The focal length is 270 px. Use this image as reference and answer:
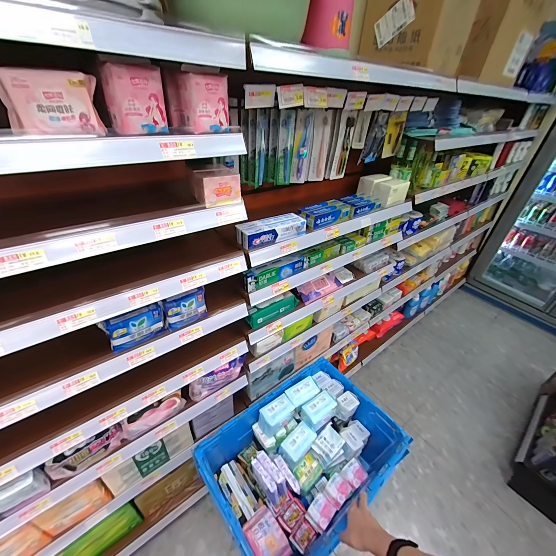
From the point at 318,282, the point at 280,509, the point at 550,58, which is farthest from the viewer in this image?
the point at 550,58

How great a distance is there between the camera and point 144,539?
46.64 inches

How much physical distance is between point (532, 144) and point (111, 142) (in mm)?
2831

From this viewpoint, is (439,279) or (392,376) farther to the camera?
(439,279)

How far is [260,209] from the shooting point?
3.616 feet

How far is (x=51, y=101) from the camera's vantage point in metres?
0.392

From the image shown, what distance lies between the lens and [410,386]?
1.866 m

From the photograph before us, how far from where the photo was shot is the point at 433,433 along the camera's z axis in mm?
1626

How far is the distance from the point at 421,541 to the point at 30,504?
1559 mm

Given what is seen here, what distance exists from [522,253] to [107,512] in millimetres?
3035

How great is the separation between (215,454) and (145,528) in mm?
623

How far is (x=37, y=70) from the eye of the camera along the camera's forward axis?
376 millimetres

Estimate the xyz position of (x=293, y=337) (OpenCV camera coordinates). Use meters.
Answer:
(0.065, 0.256, 1.161)

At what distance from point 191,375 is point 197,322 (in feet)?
0.661

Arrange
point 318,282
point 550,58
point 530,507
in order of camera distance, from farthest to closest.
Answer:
point 550,58
point 530,507
point 318,282

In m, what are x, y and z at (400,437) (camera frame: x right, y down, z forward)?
(0.425, 0.551, 0.932)

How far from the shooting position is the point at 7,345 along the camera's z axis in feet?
1.593

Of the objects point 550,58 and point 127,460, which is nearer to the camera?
point 127,460

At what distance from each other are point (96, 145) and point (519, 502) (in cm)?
222.0

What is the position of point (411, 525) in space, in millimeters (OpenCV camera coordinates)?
(643, 1187, 1295)

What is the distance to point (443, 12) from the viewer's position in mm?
787

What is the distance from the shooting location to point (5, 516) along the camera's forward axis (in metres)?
0.699

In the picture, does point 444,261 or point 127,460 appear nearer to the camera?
point 127,460
